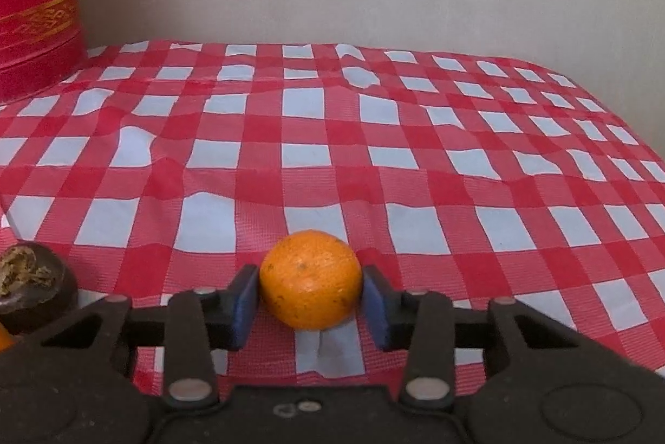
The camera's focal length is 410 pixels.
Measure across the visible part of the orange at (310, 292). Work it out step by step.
True size ~ 3.3 cm
Endpoints: (310, 230), (310, 329)
Size in pixels = 329 - 230 = 99 px
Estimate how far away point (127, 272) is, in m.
0.165
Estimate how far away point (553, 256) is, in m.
0.192
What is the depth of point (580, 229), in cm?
21.0
